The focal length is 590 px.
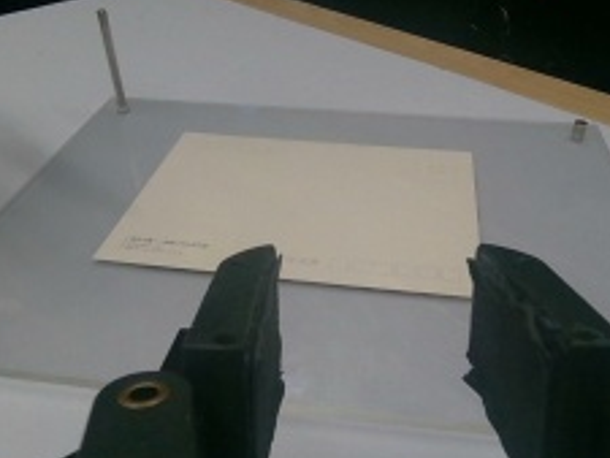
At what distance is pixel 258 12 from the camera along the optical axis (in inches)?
23.66

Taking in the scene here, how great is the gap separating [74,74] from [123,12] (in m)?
0.157

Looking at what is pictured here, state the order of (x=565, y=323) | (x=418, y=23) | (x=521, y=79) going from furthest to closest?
(x=418, y=23) > (x=521, y=79) > (x=565, y=323)

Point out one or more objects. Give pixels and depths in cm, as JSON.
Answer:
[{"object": "card", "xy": [307, 207], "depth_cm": 32.0}]

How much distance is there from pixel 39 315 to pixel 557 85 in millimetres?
440

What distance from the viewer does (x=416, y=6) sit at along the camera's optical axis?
64.05 inches

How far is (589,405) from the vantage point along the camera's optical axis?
0.228ft

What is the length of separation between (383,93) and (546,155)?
0.131 meters

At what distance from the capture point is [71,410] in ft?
0.709

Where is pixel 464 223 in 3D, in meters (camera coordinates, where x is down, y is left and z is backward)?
(-0.003, -0.084, -0.308)

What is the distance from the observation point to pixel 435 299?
26.2 centimetres

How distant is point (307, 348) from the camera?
239mm

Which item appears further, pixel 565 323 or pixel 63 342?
pixel 63 342

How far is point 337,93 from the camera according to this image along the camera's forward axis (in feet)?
1.448

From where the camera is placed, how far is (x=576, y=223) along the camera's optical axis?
30.8 centimetres

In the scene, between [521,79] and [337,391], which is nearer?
[337,391]

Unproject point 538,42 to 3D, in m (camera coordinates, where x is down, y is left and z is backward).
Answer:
(-0.619, -0.775, -1.950)

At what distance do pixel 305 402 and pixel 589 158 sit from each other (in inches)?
10.03
